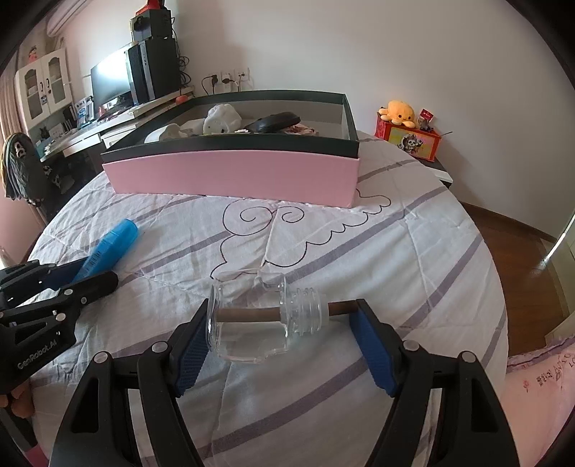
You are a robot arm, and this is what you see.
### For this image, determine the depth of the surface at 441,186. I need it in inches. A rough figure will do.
It's about 8 inches away.

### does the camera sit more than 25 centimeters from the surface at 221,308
No.

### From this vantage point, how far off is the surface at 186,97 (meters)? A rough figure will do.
About 0.86 meters from the camera.

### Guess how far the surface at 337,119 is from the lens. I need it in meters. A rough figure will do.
0.32 meters or so.

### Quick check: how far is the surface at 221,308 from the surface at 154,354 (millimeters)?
Estimated: 47 millimeters.

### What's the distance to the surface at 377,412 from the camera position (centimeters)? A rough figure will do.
It's roughly 8 centimeters from the lens.

